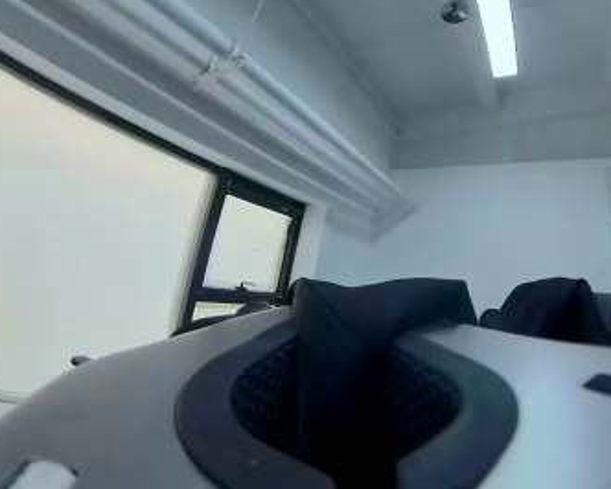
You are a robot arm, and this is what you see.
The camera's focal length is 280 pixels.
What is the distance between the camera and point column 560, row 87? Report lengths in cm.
Approx. 199.6 centimetres
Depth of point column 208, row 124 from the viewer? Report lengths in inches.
Approx. 59.4 inches
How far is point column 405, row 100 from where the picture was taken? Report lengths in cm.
Approx. 283.0 centimetres
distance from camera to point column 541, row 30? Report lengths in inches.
Approx. 56.1 inches
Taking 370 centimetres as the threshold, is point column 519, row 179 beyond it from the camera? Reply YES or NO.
NO
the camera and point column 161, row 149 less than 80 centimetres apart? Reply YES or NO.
NO
